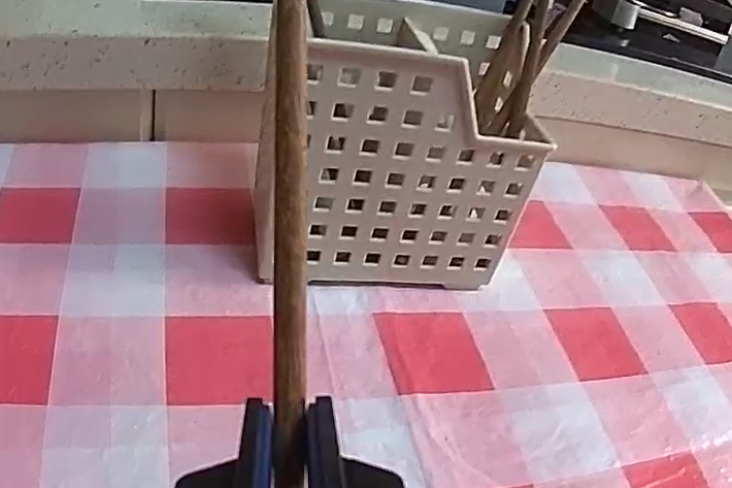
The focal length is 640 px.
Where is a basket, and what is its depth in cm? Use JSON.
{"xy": [414, 196], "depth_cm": 32.4}
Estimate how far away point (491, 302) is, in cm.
37.4
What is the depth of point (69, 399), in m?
0.283
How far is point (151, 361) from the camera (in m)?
0.307
